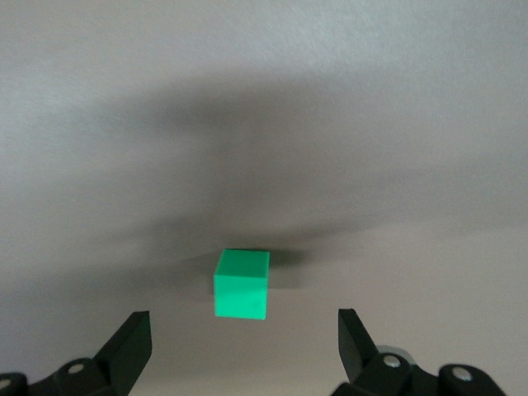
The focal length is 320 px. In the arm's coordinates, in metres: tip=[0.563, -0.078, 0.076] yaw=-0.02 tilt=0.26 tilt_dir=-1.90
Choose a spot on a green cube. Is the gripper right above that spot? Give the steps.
Green cube: pixel (242, 270)
Where the gripper would land: (259, 240)
Gap right in the image ≈ -0.009 m
Gap up in the image ≈ -0.011 m
Image right, in the arm's axes = (cos(yaw), sin(yaw)) = (cos(-0.02), sin(-0.02)) = (1.000, -0.020)
Image up, in the arm's axes = (-sin(yaw), cos(yaw)) = (0.020, 1.000)
Move = gap right * image right + gap up * image up = -0.009 * (1.000, -0.020) + (-0.011) * (0.020, 1.000) = (-0.009, -0.011) m
Goal = tip + move = (0.563, -0.078) + (-0.009, -0.011) = (0.554, -0.089) m
Length of the move = sqrt((-0.009)^2 + (-0.011)^2) = 0.014 m
Lined up (within 0.02 m)? 0.014 < 0.02, so yes
